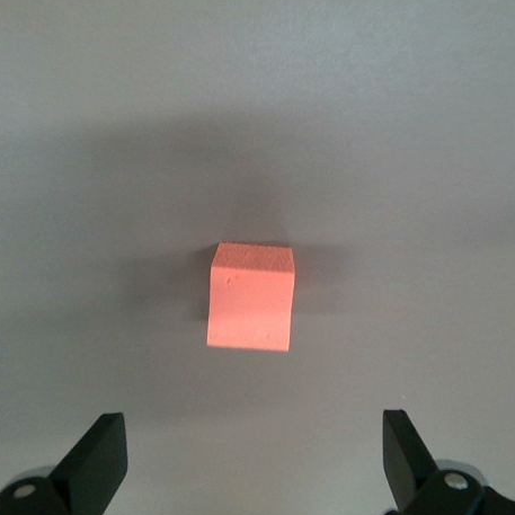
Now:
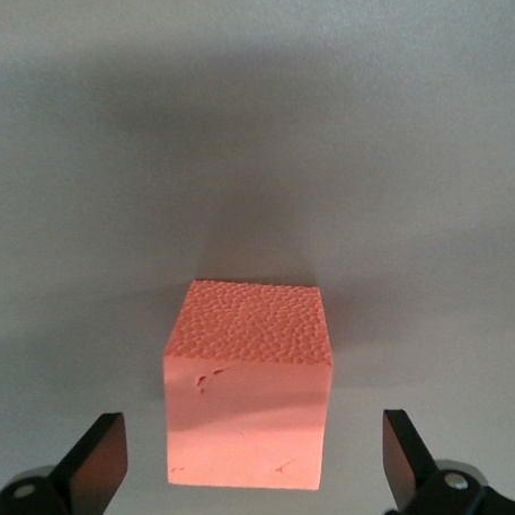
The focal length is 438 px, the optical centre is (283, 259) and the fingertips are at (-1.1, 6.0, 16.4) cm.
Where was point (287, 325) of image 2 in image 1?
[272, 260]
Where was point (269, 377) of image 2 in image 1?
[262, 280]
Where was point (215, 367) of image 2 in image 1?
[236, 274]
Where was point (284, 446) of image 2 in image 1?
[270, 322]
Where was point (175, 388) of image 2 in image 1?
[215, 285]
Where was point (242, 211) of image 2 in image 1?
[249, 204]
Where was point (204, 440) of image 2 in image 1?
[228, 317]
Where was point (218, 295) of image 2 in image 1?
[235, 248]
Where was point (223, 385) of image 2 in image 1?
[239, 284]
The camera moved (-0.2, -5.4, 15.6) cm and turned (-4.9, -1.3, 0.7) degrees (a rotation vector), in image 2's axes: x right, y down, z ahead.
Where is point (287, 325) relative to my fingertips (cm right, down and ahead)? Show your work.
Same point in image 1: (272, 260)
Lens distortion: small
Corrected for the turn = (272, 260) rotated by (4.9, 1.3, -0.7) degrees = (282, 223)
Shift in y = 223 − 325 = -102 px
Pixels from centre = 223 − 259 = -36 px
Depth = (focal length × move down − pixels from centre × move ahead) / shift = (438 × (-5.4) − (-36) × 15.6) / (-102) = (-2365.2 − (-561.6)) / (-102) = -1803.6 / (-102) = 17.7 cm
Right of the camera = (x − centre x) × depth / focal length = (287 − 283) × 17.7 / 438 = 0.2 cm
Down from the camera = (y − centre y) × depth / focal length = (325 − 259) × 17.7 / 438 = 2.7 cm
Offset = (right, down, depth) − fingertips = (0.2, 2.7, 17.7) − (-1.1, 6.0, 16.4) = (1.3, -3.3, 1.3) cm
Between the fingers? no
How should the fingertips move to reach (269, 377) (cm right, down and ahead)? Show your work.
Same point in image 1: (262, 280)
Lens distortion: small
Corrected for the turn = (262, 280) rotated by (4.9, 1.3, -0.7) degrees = (272, 243)
Shift in y = 243 − 377 = -134 px
Pixels from centre = 243 − 259 = -16 px
Depth = (focal length × move down − pixels from centre × move ahead) / shift = (438 × (-5.4) − (-16) × 15.6) / (-134) = (-2365.2 − (-249.6)) / (-134) = -2115.6 / (-134) = 15.8 cm
Right of the camera = (x − centre x) × depth / focal length = (269 − 283) × 15.8 / 438 = -0.5 cm
Down from the camera = (y − centre y) × depth / focal length = (377 − 259) × 15.8 / 438 = 4.3 cm
Offset = (right, down, depth) − fingertips = (-0.5, 4.3, 15.8) − (-1.1, 6.0, 16.4) = (0.6, -1.7, -0.6) cm
Between the fingers? maybe
